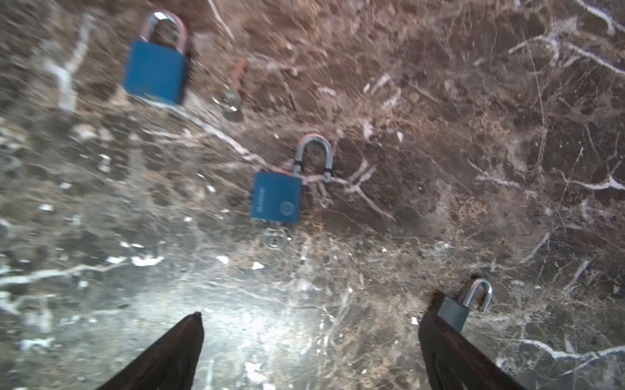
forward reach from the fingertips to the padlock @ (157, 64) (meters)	0.125
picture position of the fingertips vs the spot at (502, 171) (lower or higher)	lower
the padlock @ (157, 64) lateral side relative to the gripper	left
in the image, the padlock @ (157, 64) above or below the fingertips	above
